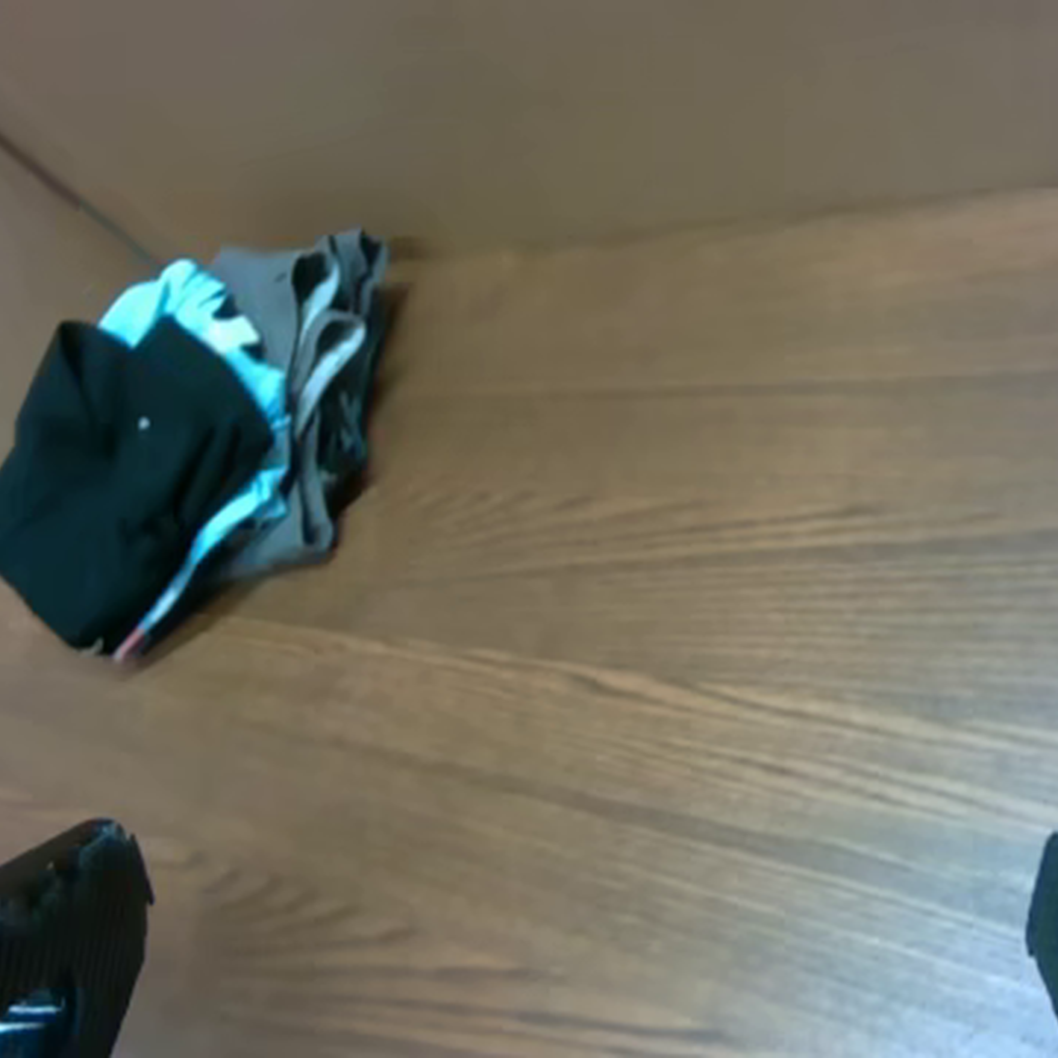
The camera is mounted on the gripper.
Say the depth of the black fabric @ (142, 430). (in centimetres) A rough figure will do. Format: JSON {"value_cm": 69}
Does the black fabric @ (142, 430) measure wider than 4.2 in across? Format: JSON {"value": true}
